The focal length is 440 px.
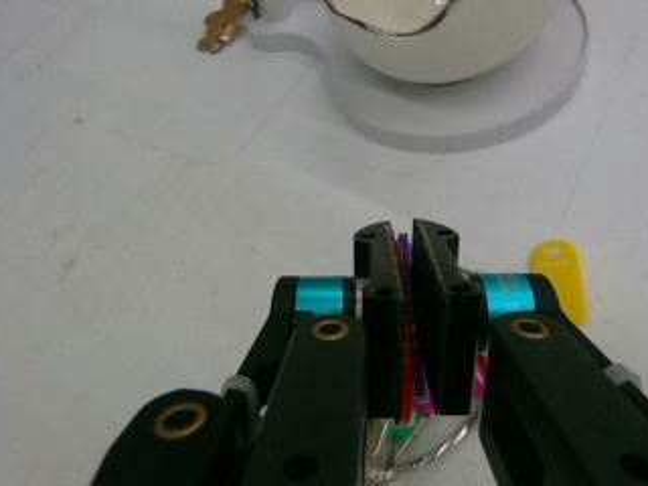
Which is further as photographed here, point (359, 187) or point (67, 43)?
point (67, 43)

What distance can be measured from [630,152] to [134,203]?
0.998ft

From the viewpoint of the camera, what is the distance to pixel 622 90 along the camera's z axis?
242mm

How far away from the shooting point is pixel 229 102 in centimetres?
33.4

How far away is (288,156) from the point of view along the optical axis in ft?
0.948

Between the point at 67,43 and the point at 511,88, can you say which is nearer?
the point at 511,88

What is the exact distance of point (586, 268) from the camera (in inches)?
7.85

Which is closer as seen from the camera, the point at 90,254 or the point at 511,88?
the point at 511,88

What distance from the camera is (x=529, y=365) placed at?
0.059 meters

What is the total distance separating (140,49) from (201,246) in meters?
0.236

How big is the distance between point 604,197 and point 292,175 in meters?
0.177

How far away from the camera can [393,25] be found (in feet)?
0.716

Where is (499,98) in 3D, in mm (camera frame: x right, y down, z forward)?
(101, -84, 247)

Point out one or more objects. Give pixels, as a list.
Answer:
- yellow tag (559,276)

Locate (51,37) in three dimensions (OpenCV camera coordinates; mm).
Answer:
(-274, -208, 463)

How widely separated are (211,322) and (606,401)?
0.217 meters

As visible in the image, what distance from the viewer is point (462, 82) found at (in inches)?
10.27

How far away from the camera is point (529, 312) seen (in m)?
0.071
